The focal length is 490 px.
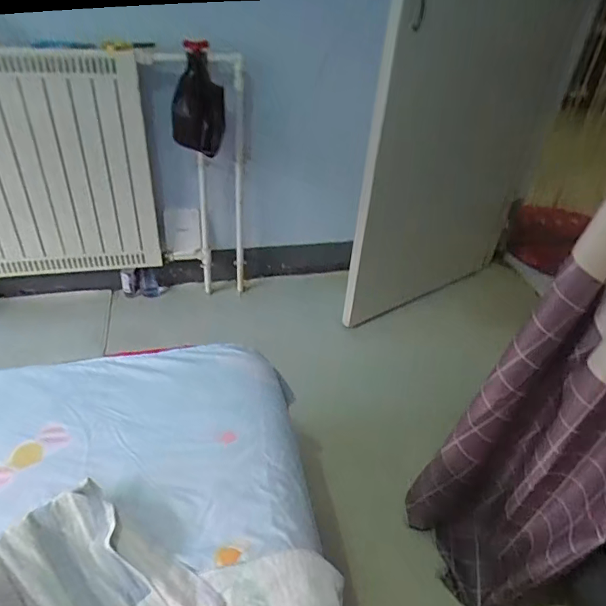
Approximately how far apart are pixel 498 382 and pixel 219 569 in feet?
2.055

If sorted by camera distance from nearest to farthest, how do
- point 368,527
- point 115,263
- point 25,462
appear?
point 25,462
point 368,527
point 115,263

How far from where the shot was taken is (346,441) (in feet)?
4.436

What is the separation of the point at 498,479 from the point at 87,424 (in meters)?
0.939

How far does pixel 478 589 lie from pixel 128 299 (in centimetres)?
154.5

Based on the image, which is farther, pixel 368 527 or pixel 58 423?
pixel 368 527

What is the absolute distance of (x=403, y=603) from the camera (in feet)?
3.735

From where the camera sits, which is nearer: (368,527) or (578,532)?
(578,532)

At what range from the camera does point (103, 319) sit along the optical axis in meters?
1.987

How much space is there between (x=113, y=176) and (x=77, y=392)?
934mm

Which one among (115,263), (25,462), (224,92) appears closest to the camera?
(25,462)

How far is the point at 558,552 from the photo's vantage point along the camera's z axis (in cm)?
95.2

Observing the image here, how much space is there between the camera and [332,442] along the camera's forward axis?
4.372ft

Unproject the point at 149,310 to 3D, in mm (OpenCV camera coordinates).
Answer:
(-637, 31, 2028)

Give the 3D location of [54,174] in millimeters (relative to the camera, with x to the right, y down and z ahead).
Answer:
(-803, -415, 1576)

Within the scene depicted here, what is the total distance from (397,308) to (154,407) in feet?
4.953

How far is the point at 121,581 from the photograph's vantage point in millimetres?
665

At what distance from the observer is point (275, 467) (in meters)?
0.827

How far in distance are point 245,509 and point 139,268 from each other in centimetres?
130.7

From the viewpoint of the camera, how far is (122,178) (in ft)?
5.344

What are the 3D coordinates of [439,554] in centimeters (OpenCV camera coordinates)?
(33.7, 62.0, 120.1)

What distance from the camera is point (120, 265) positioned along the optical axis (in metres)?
1.830

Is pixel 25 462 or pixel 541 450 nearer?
pixel 25 462
